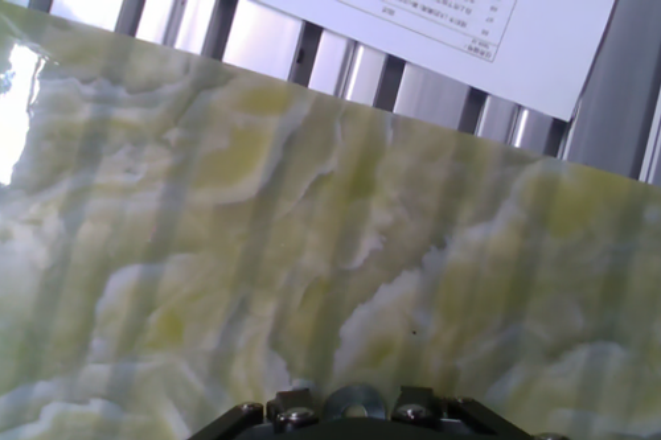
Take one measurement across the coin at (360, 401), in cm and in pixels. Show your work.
Physical size: about 2.6 cm
Opposite edges: (325, 403), (384, 401)
Size in the image = sqrt((384 - 325)^2 + (403 - 401)^2) = 59 px
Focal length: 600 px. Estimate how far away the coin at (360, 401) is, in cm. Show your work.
Depth = focal length * physical size / size in the image = 600 * 2.6 / 59 = 26.4 cm
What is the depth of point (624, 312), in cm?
26.6
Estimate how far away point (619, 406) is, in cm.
26.4
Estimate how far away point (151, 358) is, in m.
0.259
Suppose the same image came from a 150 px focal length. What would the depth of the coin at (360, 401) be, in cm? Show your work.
Depth = focal length * physical size / size in the image = 150 * 2.6 / 59 = 6.6 cm
